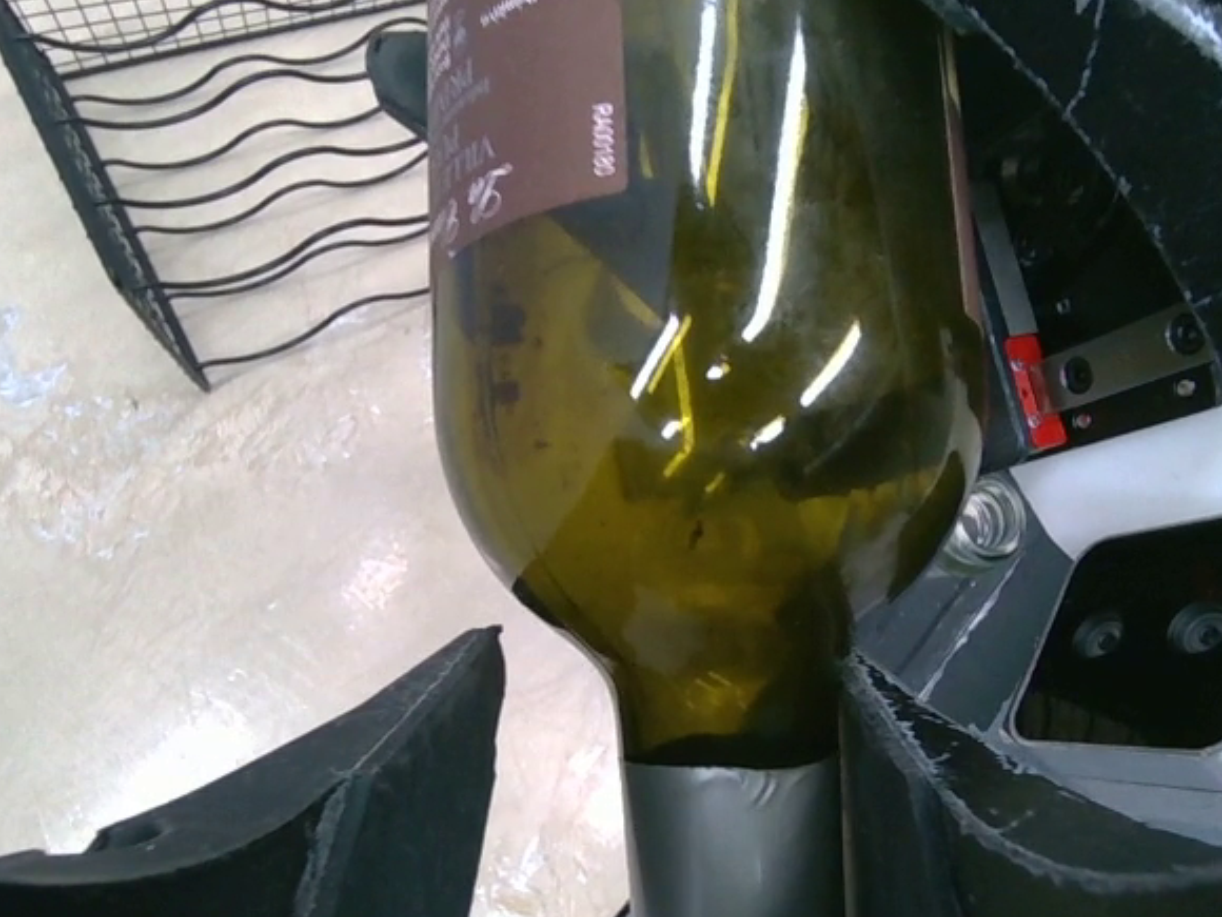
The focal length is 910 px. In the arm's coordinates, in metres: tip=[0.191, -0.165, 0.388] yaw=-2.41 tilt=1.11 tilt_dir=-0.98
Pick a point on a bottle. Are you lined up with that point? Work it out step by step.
Bottle: at (713, 363)
Where the gripper would land if lowered straight down: (656, 645)
Offset right in the image ~ -0.008 m, ignoring height (the point only appears right of the landing spot because of the viewpoint)
Offset up in the image ~ 0.025 m
Image right, in the arm's axes = (cos(yaw), sin(yaw)) = (cos(-2.41), sin(-2.41)) = (-0.744, -0.668)
Image up, in the arm's axes = (-sin(yaw), cos(yaw)) = (0.668, -0.744)
Move = offset right * image right + offset up * image up = -0.008 * (-0.744, -0.668) + 0.025 * (0.668, -0.744) = (0.023, -0.013) m
Target = tip + move = (0.191, -0.165) + (0.023, -0.013) = (0.214, -0.178) m
Length of the move = sqrt(0.023**2 + (-0.013)**2) = 0.026 m
Lined up (within 0.02 m)? 0.026 >= 0.02, so no
